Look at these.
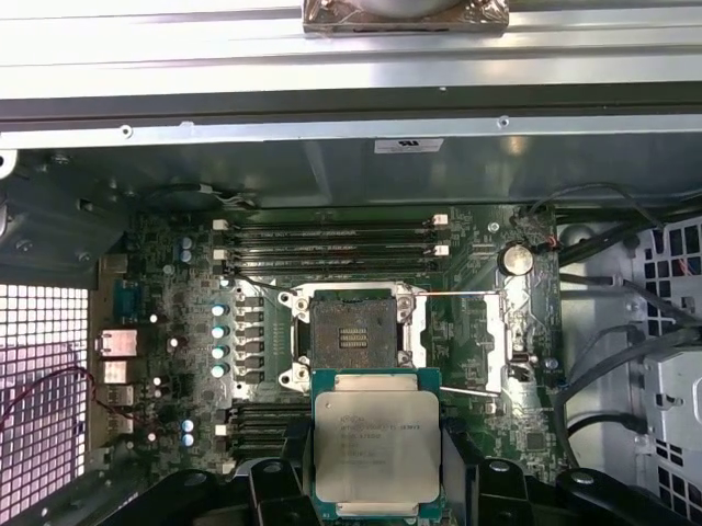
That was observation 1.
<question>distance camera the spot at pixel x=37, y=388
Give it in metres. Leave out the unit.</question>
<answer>0.223</answer>
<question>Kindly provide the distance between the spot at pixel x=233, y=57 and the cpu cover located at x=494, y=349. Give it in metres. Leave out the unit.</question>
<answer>0.289</answer>
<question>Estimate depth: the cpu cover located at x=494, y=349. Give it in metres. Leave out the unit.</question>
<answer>0.254</answer>
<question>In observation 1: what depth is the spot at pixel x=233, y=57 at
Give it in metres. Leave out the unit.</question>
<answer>0.339</answer>
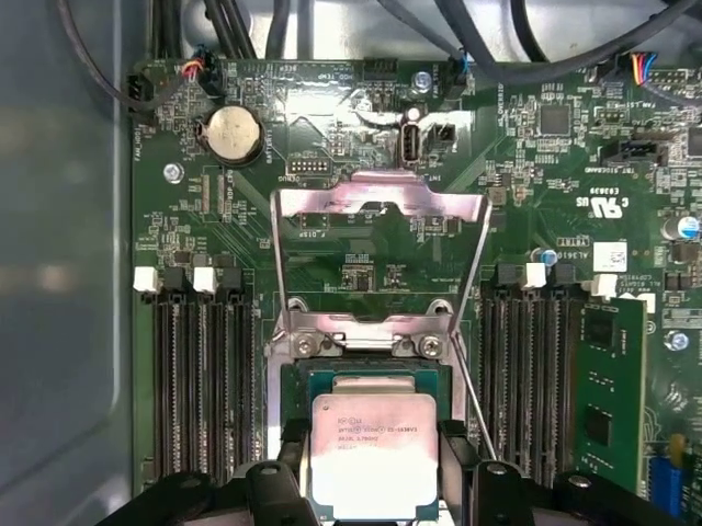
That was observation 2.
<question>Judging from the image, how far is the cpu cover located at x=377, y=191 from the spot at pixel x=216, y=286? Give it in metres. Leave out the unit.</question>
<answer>0.071</answer>
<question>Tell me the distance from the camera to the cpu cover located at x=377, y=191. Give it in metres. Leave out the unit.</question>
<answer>0.118</answer>
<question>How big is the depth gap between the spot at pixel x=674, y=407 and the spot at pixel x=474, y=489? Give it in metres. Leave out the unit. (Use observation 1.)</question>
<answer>0.102</answer>
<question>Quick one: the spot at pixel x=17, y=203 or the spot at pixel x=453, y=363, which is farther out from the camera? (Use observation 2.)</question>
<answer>spot at pixel x=453, y=363</answer>
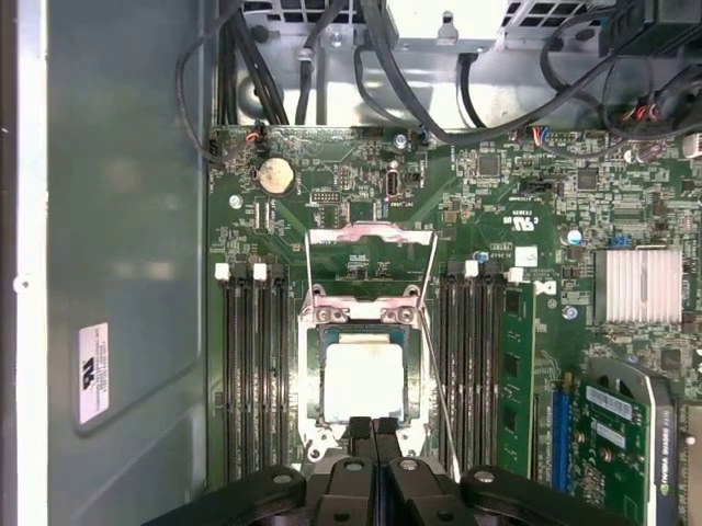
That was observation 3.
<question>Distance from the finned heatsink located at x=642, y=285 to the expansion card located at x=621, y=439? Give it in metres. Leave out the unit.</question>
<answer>0.092</answer>
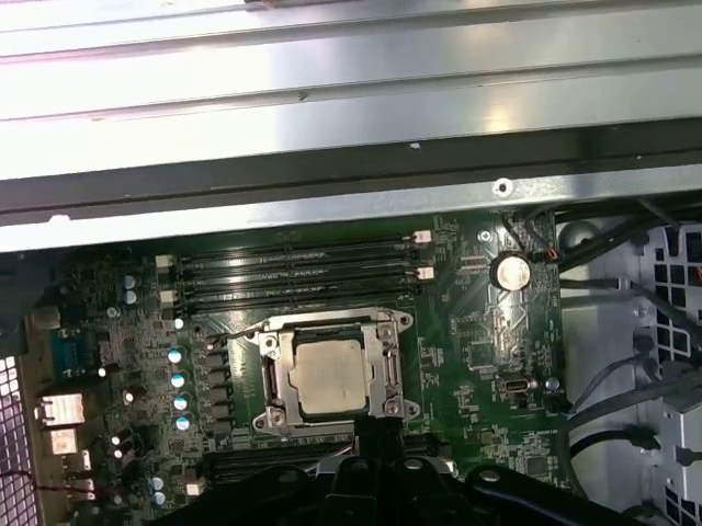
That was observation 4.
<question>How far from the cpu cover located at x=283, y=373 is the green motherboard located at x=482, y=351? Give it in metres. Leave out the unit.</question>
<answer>0.121</answer>
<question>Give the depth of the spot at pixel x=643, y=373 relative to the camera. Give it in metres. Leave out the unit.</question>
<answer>0.280</answer>
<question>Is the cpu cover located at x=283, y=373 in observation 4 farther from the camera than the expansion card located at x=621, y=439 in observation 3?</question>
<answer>yes</answer>
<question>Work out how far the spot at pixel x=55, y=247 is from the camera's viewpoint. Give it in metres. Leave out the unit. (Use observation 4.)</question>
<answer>0.113</answer>
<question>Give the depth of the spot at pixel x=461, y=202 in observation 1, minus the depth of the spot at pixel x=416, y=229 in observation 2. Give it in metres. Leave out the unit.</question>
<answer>0.137</answer>
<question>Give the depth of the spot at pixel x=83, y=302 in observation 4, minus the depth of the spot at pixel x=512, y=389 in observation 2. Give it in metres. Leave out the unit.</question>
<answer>0.096</answer>
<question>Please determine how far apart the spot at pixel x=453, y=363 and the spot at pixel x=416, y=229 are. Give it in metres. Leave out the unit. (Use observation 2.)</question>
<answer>0.053</answer>
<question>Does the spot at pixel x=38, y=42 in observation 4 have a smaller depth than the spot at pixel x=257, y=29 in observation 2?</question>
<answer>no</answer>
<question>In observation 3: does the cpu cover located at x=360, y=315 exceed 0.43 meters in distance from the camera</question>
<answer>no</answer>
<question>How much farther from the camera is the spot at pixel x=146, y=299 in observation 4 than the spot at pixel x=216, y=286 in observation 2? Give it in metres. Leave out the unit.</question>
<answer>0.108</answer>
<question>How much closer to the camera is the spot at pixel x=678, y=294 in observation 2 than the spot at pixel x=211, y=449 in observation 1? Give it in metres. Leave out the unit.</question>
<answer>0.126</answer>
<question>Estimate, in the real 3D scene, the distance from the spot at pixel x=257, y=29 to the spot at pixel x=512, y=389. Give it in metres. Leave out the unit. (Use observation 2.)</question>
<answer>0.178</answer>
